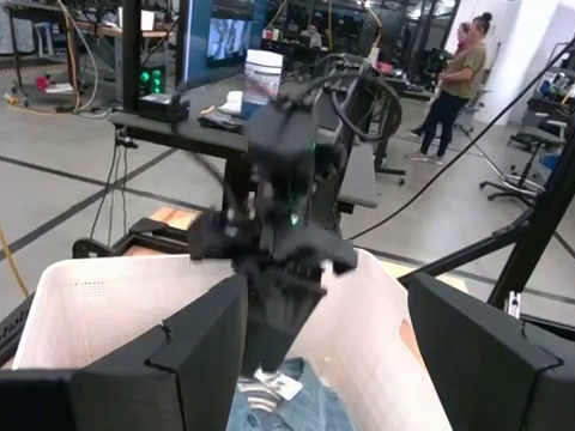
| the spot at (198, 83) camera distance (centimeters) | 106.8 |
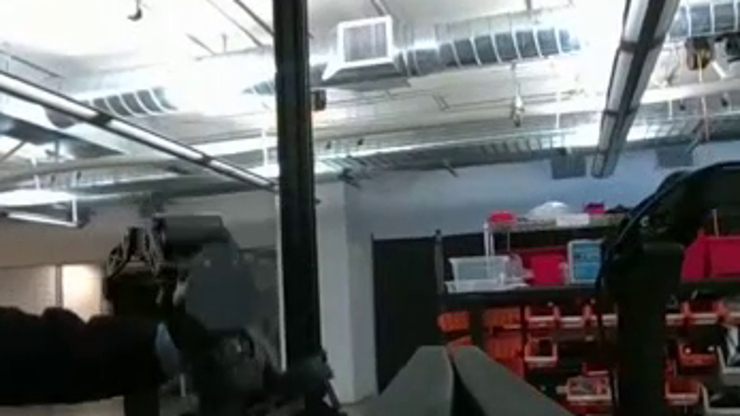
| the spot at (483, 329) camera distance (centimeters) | 296.8 |
